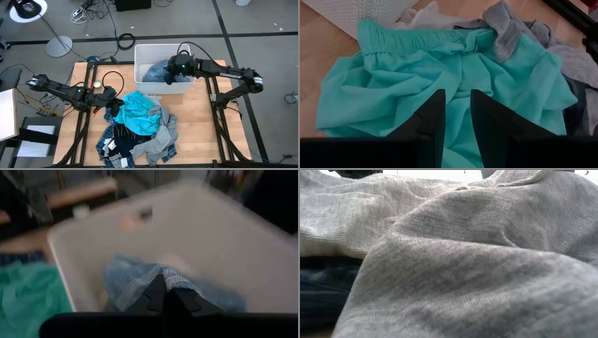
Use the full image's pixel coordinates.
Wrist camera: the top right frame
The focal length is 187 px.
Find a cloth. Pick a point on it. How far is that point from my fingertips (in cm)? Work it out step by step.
Where the fingertips would meet: pixel (459, 98), depth ≈ 11.0 cm
Cloth: pixel (457, 99), depth ≈ 21.7 cm
Forward = object depth - fingertip depth = 21.7 - 11.0 = 10.7 cm
Right of the fingertips ≈ 0.8 cm
Down from the fingertips ≈ 1.9 cm
Distance = √(forward² + right² + down²) = √(10.7² + 0.8² + 1.9²) = 10.9 cm
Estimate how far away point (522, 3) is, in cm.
55.4
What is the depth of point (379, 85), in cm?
21.2
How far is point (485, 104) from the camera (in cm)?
8.3
